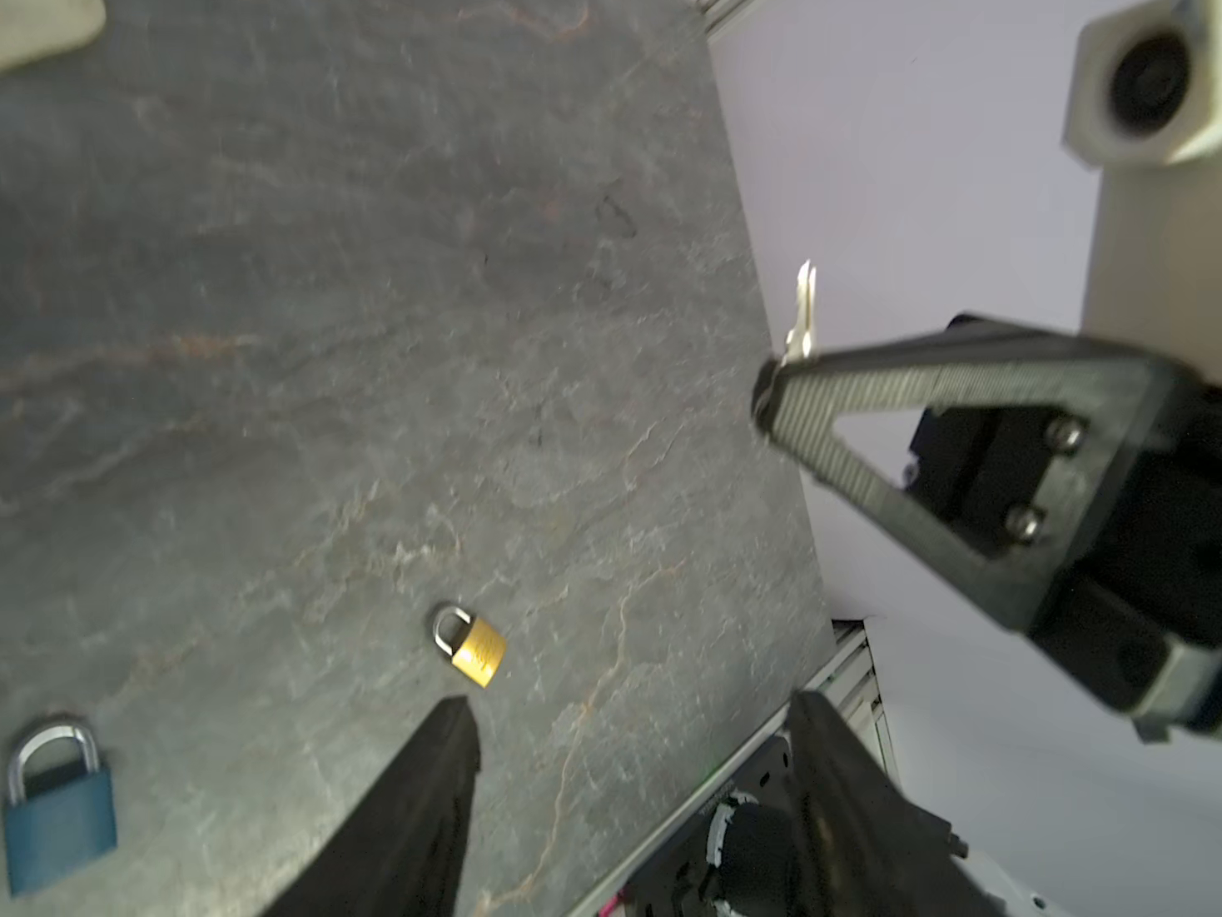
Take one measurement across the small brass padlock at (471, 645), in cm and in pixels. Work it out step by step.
Actual span ≈ 4.1 cm
Edges: (433, 618), (499, 665)
Span in pixels = √((499 - 433)² + (665 - 618)²) = 81 px
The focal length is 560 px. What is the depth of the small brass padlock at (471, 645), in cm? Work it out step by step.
Depth = focal length · actual span / span in pixels = 560 · 4.1 / 81 = 28.3 cm
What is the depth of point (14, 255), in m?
0.204
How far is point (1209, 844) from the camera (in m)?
0.491
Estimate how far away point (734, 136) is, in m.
0.676
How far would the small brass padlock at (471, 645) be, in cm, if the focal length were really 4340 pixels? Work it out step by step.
Depth = focal length · actual span / span in pixels = 4340 · 4.1 / 81 = 219.7 cm
